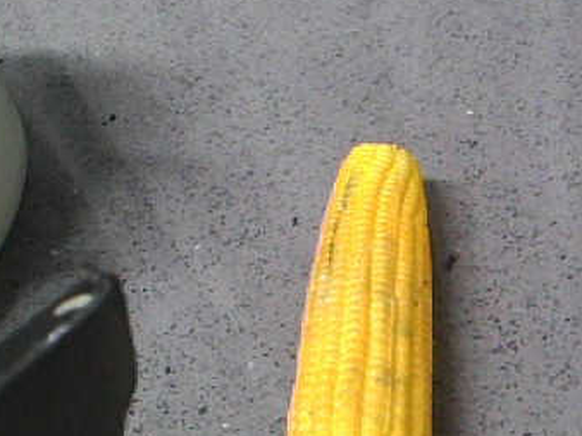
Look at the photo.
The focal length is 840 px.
What would it take, sideways and vertically, for the arm to point at the bright yellow corn cob at (360, 405)? 0.6 inches left and 4.8 inches down
How far ahead of the fingertips, along the approach axis, is the bright yellow corn cob at (360, 405)? roughly 5.0 inches
